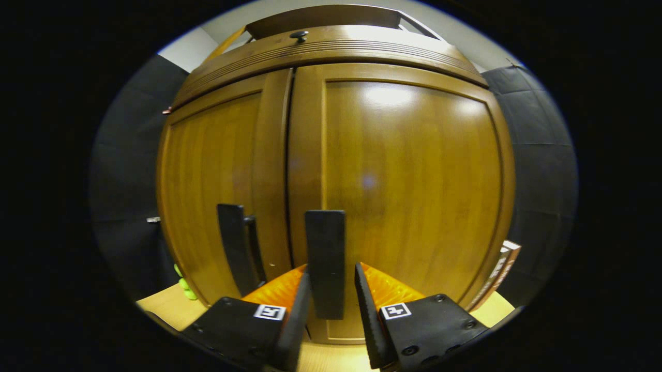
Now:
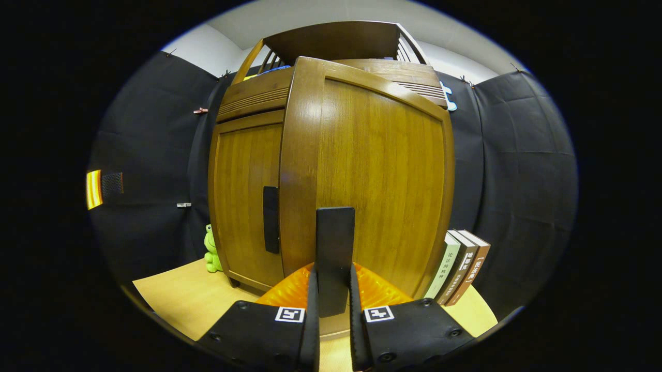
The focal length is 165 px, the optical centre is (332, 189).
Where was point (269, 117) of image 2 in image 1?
[233, 90]
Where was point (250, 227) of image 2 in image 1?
[216, 263]
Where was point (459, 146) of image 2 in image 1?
hidden
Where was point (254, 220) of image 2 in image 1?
[219, 254]
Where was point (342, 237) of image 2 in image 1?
moved
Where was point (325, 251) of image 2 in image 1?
moved
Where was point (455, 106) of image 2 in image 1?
hidden
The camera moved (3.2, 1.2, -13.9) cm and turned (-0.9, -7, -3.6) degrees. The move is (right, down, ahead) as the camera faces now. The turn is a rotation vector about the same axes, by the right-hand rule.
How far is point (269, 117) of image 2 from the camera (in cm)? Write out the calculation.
Same point in image 1: (233, 90)
Lens distortion: too large to triangulate
Estimated depth: about 30.3 cm
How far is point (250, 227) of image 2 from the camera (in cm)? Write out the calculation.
Same point in image 1: (216, 263)
Lens distortion: too large to triangulate
Estimated depth: about 33.6 cm
